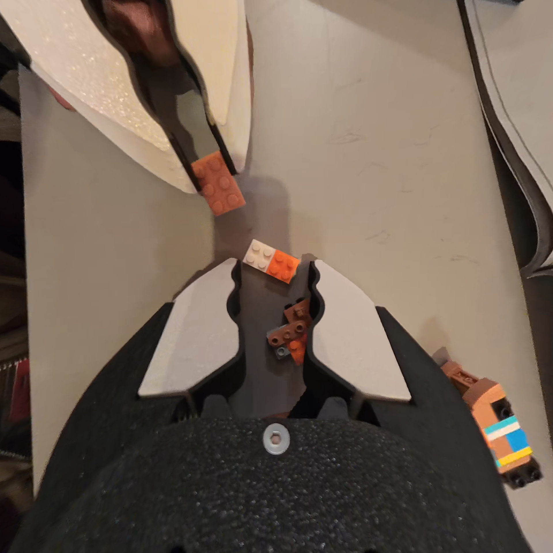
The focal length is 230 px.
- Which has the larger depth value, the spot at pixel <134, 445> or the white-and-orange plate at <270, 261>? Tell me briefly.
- Farther: the white-and-orange plate at <270, 261>
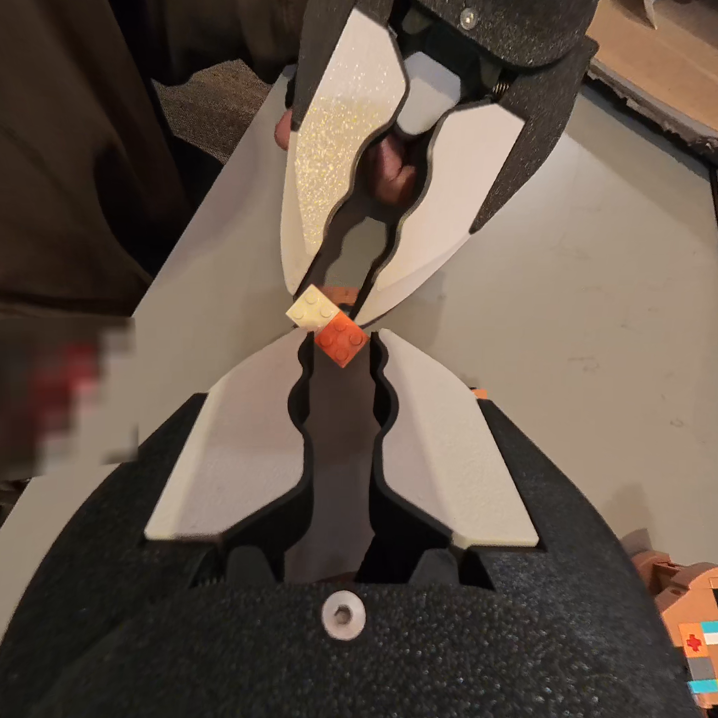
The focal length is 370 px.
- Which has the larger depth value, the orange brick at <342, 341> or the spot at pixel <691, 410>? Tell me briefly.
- Farther: the spot at pixel <691, 410>
